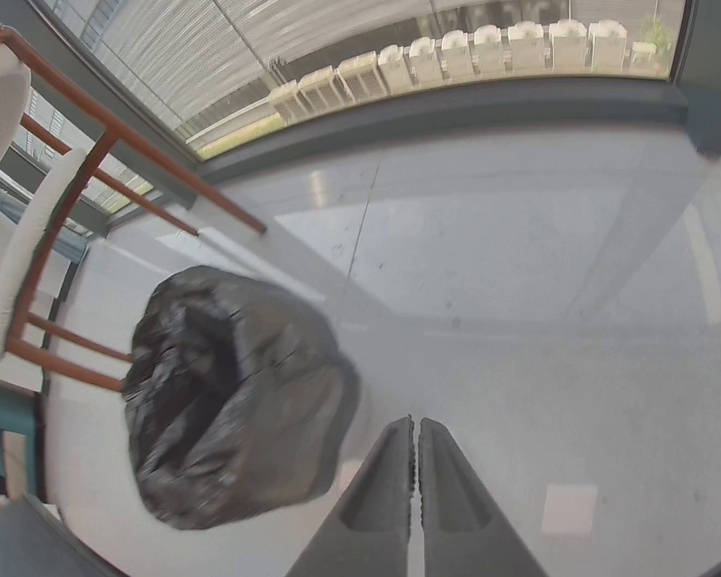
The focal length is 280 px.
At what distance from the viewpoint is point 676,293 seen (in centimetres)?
23.1

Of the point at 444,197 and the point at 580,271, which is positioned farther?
the point at 444,197

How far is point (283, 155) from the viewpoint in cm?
72.9

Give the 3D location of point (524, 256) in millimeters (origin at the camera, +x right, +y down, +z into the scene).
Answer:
(235, -46, 361)

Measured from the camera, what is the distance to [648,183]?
289 millimetres

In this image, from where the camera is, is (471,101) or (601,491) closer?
(601,491)

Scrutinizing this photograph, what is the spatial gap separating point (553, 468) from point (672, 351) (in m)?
0.216

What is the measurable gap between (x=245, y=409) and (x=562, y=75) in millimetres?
712

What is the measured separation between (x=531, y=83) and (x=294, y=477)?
27.81 inches

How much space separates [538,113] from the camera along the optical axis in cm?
41.0

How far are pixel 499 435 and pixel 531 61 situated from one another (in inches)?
25.85

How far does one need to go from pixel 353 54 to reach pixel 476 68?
262 mm

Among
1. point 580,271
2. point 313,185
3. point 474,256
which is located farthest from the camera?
point 313,185

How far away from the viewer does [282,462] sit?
203 mm

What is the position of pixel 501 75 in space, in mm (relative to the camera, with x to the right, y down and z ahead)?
(269, -438, 437)

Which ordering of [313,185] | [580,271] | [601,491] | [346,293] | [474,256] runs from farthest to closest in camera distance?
[313,185]
[346,293]
[474,256]
[580,271]
[601,491]

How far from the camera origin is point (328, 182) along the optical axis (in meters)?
0.634

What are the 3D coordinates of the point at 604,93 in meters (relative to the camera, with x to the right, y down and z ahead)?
(0.430, -0.363, 0.325)

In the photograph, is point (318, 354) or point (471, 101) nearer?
point (318, 354)

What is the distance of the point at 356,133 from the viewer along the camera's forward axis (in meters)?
0.604

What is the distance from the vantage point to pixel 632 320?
0.844 ft

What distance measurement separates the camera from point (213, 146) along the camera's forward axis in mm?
896

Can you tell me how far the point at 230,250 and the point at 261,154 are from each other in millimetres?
276
